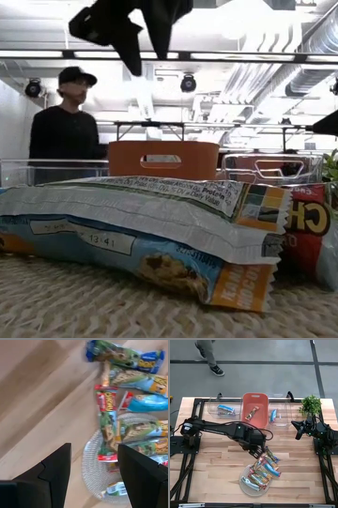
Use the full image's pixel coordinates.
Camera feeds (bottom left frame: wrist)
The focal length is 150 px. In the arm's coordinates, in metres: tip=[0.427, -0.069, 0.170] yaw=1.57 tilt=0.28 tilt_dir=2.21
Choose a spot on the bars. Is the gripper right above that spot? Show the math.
Bars: at (133, 405)
Where the gripper would land: (68, 419)
Error right in the image ≈ 0.107 m
Error up in the image ≈ 0.025 m
Image right, in the arm's axes = (cos(yaw), sin(yaw)) = (cos(1.57), sin(1.57)) = (0.001, 1.000)
Image up, in the arm's axes = (-sin(yaw), cos(yaw)) = (-1.000, 0.001)
Move = error right × image right + error up × image up = 0.107 × (0.001, 1.000) + 0.025 × (-1.000, 0.001) = (-0.025, 0.107) m
Target = tip + move = (0.427, -0.069) + (-0.025, 0.107) = (0.402, 0.038) m
Length of the move = √((-0.025)² + 0.107²) = 0.110 m
Lined up (within 0.02 m)? 0.110 ≥ 0.02, so no
